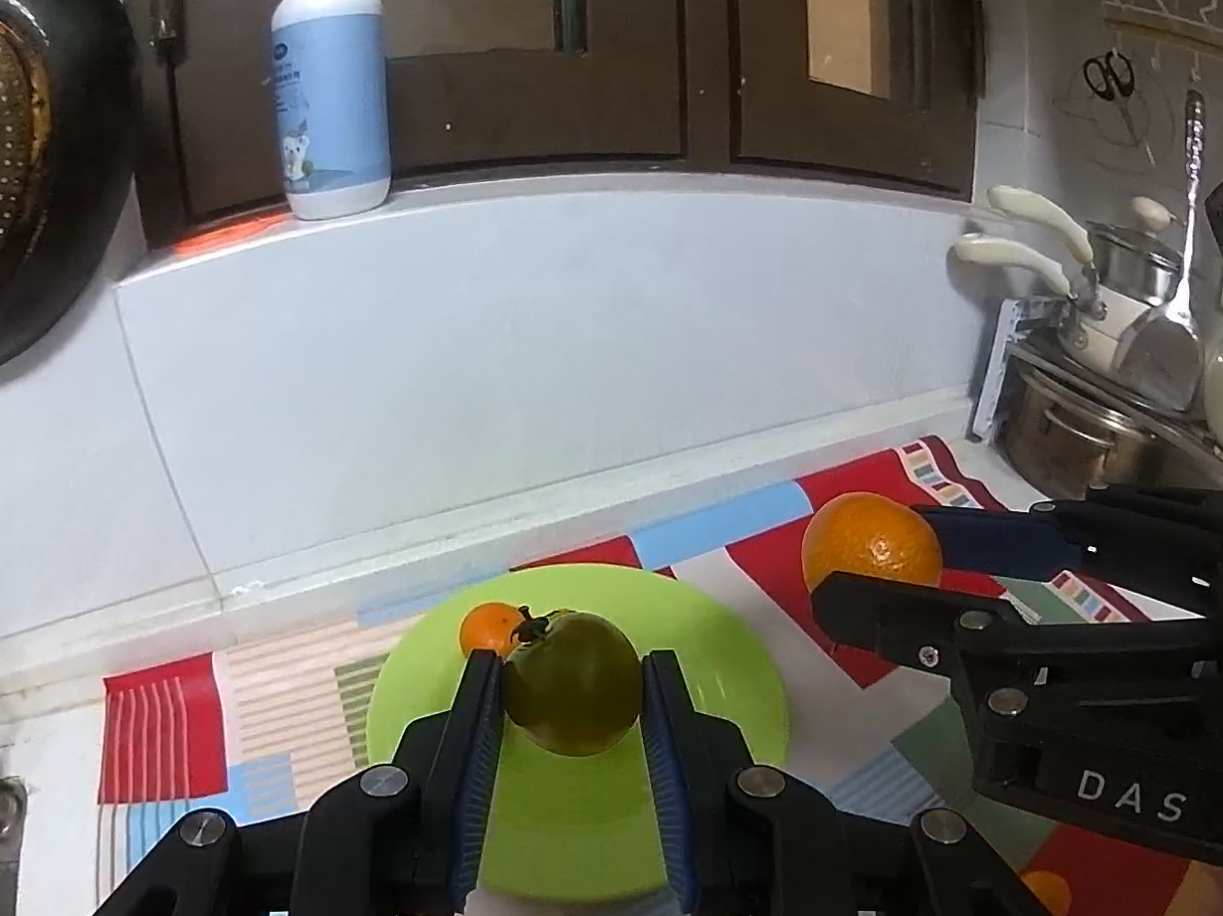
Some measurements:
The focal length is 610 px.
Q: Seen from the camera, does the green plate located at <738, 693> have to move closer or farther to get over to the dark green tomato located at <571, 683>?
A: closer
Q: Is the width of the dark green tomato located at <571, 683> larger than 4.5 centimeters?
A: No.
